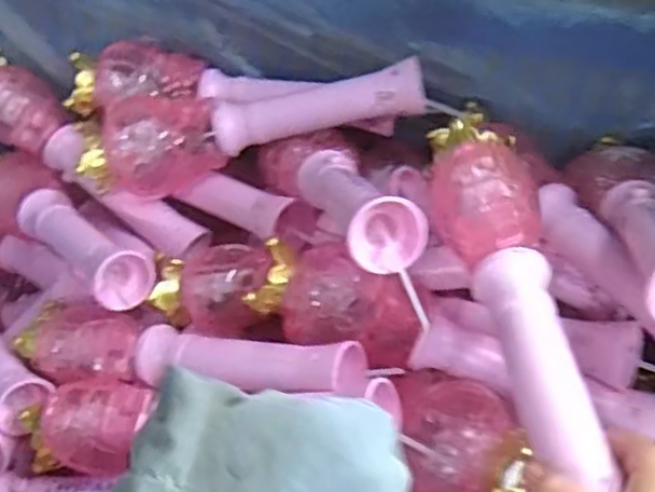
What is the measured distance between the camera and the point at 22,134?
2.471 feet

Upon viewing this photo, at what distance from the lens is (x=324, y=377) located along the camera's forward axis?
535 mm

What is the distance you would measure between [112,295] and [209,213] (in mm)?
154

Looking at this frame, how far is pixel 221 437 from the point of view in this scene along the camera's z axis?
12.79 inches

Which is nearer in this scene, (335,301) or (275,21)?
(335,301)

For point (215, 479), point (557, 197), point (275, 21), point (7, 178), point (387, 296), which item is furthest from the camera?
point (7, 178)

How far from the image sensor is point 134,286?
2.070 feet

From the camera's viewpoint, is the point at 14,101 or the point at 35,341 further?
the point at 14,101

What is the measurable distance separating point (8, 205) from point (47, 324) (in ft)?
0.517

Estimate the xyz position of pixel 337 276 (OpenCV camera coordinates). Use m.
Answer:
(0.007, 0.023, 0.566)

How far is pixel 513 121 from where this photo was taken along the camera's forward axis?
71.3 centimetres

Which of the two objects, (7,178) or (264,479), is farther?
(7,178)

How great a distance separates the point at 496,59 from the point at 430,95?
0.063 m

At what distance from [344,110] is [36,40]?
328mm

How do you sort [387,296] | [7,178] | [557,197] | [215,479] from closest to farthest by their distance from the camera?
[215,479]
[387,296]
[557,197]
[7,178]

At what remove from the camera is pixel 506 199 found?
0.494 meters

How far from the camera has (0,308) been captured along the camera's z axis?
0.830 metres

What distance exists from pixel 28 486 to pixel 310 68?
43.5cm

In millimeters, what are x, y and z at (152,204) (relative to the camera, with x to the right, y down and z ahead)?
(-164, -38, 724)

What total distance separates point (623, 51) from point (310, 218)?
29.4 cm

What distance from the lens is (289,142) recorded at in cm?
69.2

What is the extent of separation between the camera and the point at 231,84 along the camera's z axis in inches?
28.71

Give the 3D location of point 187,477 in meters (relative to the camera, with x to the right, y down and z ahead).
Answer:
(-0.055, 0.090, 0.299)
